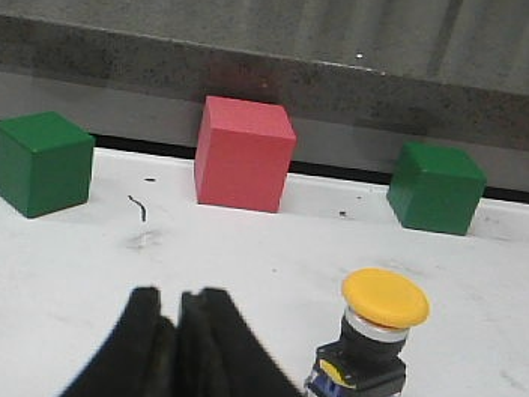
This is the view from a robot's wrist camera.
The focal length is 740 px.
Question: Teleop here, how wide is the yellow cap at <382, 296> so I can set the jaws? Use metres.
Answer: Just about 0.038 meters.

Question: Not the pixel distance, the real one: how far is the yellow cap at <382, 296> from the green cube at <41, 170>? Use metres.
Answer: About 0.230 meters.

